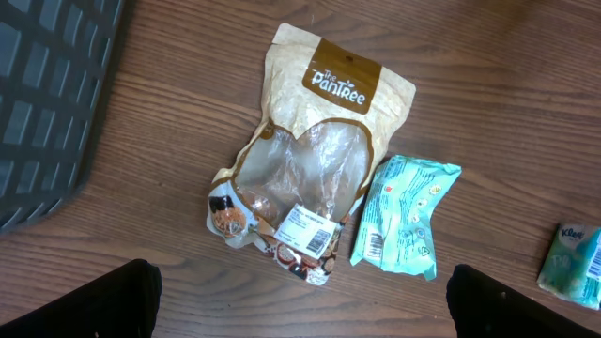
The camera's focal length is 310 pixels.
Which way do you tap the PanTree pouch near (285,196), right or left in this view, to open the gap between it and the teal packet near (414,181)?
left

From the viewpoint of someone looking back toward the camera, is the PanTree pouch right of the teal packet near (414,181)?
yes

